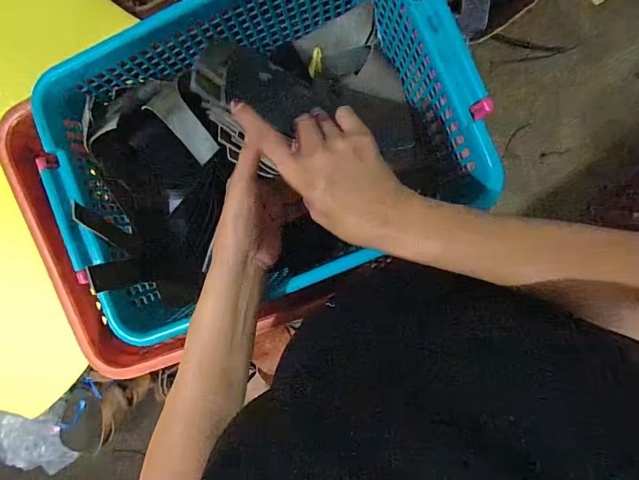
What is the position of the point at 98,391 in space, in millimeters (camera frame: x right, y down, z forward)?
(-719, 485, 1240)

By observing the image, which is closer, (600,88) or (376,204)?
(376,204)

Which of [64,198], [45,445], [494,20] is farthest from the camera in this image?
[45,445]

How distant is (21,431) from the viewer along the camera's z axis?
1234 mm

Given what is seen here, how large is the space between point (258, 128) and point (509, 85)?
51.50 inches

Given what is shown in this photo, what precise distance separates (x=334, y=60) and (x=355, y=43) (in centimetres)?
3.6

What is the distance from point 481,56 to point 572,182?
50.7 cm

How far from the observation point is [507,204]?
144.0 cm

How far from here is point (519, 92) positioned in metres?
1.317

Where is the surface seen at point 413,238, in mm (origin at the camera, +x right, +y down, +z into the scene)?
(71, -3, 300)

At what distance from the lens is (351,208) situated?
294 millimetres

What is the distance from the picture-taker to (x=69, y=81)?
0.383 metres

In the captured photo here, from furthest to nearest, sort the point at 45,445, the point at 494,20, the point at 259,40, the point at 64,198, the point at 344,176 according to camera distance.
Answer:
1. the point at 45,445
2. the point at 494,20
3. the point at 259,40
4. the point at 64,198
5. the point at 344,176

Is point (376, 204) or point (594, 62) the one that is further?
point (594, 62)

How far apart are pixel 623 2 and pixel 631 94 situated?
289 mm

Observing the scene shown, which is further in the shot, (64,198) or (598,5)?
(598,5)

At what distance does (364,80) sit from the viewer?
48.2 centimetres

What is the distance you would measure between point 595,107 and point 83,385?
189.8 centimetres

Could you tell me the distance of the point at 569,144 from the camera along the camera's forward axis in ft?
4.194

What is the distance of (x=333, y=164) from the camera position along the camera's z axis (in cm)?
28.5

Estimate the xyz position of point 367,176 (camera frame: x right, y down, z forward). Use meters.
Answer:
(0.035, -0.049, 0.291)

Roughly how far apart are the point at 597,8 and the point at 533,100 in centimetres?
30.7

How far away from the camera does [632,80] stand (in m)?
1.286
